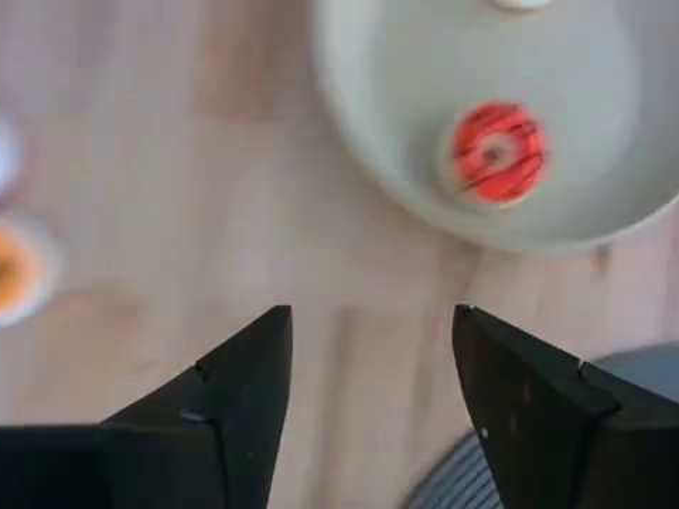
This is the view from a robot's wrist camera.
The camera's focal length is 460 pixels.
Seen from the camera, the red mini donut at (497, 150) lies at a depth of one hundred ninety-seven millimetres.
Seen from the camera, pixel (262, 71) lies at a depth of two hundred seventeen millimetres.
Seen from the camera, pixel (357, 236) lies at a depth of two hundred fourteen millimetres.
